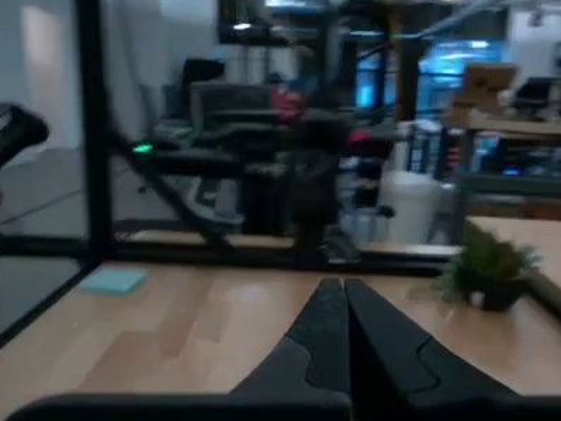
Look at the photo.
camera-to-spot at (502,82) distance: 2.31 m
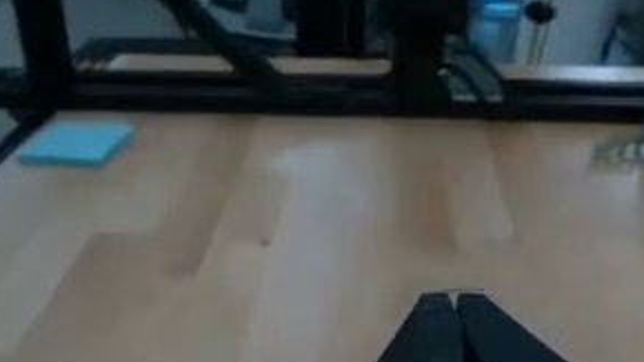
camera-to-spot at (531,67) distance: 0.81 m
